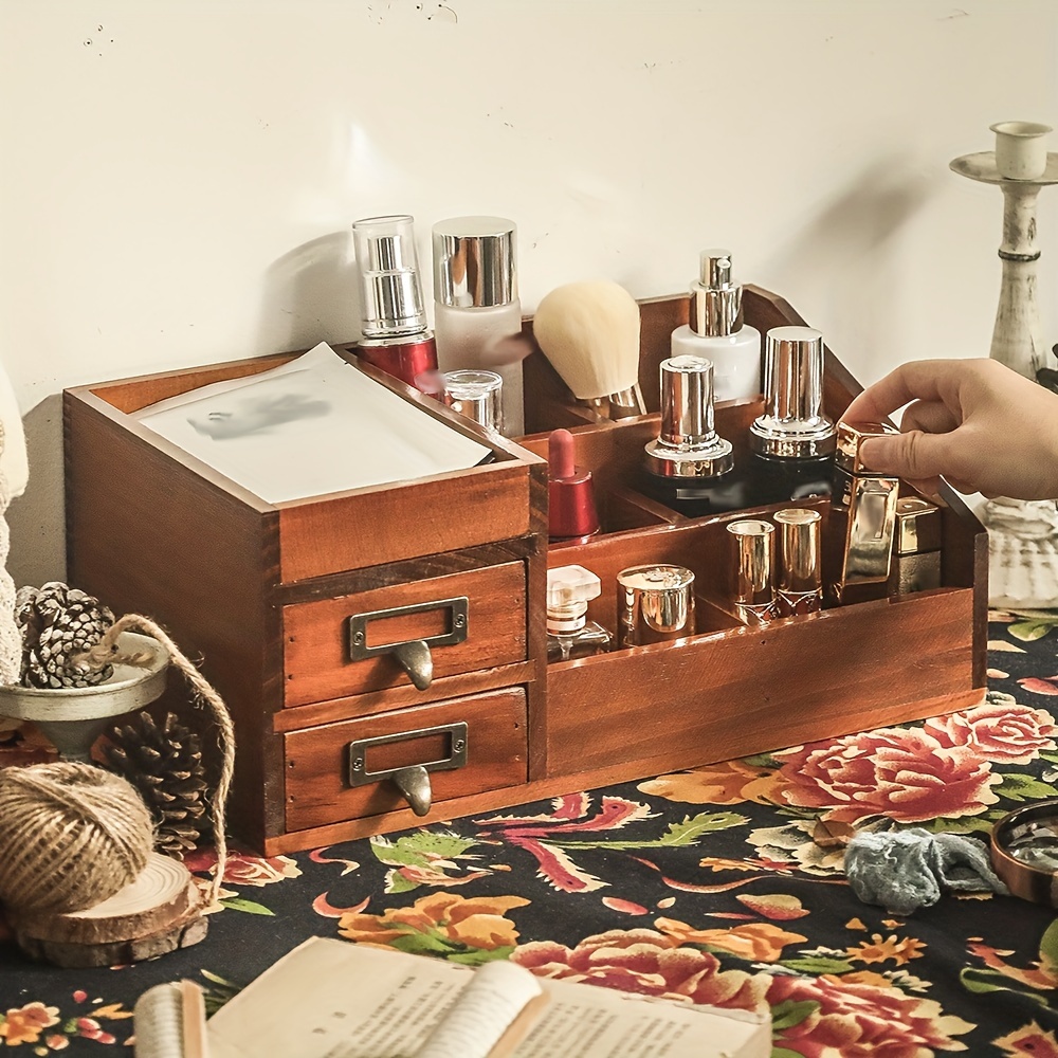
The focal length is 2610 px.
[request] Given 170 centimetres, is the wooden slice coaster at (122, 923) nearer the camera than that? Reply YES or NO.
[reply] YES
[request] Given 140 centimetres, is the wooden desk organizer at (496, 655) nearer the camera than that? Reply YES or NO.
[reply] YES
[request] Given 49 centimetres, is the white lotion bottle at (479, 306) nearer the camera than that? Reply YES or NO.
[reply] NO
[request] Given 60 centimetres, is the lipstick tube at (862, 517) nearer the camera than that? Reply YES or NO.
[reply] NO
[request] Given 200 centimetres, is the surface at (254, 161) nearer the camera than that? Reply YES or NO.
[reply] YES
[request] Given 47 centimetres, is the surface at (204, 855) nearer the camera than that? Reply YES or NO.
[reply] NO
